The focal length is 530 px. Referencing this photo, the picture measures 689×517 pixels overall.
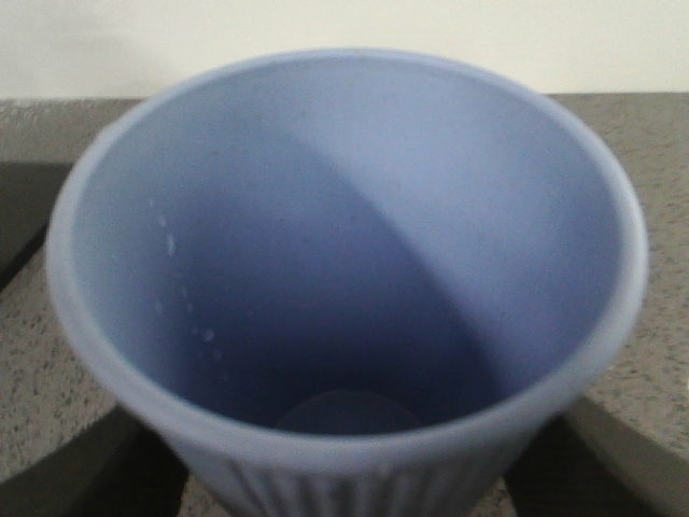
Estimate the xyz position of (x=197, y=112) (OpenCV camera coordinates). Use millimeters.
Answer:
(-28, -25, 99)

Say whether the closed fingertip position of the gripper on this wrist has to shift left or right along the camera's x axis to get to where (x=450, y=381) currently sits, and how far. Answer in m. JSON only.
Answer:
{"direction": "right", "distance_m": 0.019}

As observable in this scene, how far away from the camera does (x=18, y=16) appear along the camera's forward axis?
1.326 ft

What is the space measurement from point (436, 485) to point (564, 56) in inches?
13.40

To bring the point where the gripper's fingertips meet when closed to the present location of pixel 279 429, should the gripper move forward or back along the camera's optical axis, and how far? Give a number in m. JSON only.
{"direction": "forward", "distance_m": 0.031}

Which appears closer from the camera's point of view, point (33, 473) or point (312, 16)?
point (33, 473)

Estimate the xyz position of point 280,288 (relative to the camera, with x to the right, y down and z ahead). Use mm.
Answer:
(-17, 10, 134)

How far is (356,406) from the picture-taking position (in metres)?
0.163

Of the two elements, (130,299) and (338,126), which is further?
(338,126)

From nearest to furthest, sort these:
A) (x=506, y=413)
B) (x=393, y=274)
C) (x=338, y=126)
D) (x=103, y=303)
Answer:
(x=506, y=413) < (x=103, y=303) < (x=338, y=126) < (x=393, y=274)

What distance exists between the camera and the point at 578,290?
0.078m

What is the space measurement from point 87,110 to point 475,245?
1.313 feet

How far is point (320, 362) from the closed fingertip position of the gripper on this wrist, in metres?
0.041

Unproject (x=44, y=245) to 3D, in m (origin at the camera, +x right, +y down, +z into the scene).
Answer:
(-0.173, -0.001, 0.302)

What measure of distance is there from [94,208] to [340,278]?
2.72 inches

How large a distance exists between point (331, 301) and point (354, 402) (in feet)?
0.133

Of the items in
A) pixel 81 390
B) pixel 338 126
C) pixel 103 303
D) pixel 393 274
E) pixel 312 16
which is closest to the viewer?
pixel 103 303

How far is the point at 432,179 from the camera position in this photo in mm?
113

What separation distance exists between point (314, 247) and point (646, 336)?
0.158 meters

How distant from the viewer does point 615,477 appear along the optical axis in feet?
0.219

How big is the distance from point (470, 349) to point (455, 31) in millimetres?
274

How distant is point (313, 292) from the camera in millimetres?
139

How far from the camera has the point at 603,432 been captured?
76 mm

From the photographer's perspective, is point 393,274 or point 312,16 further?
point 312,16

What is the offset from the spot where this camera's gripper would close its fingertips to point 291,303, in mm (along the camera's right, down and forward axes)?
(-16, -17, 21)

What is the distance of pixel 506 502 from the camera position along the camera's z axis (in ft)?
0.237

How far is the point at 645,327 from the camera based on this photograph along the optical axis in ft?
0.719
